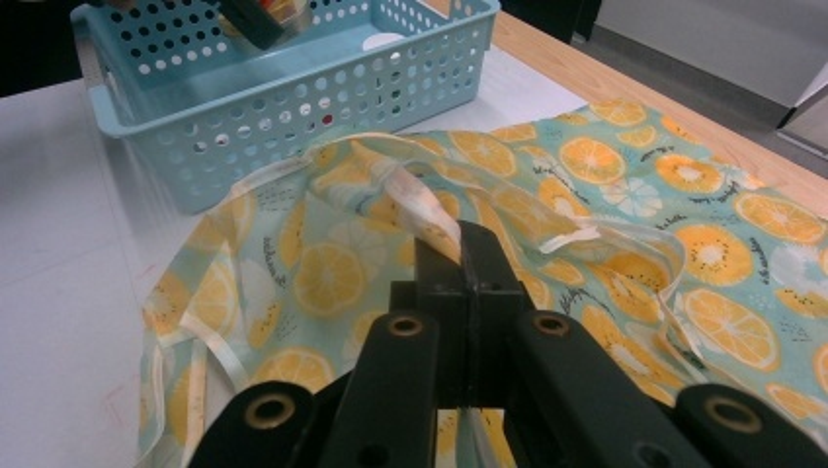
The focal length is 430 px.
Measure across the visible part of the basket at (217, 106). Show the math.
Physical size ≈ 26.3 cm
Opposite edges: (92, 106), (454, 106)
Size in the image = 454 - 92 = 362 px
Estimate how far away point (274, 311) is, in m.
0.232
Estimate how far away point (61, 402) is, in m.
0.226
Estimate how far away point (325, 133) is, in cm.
32.3
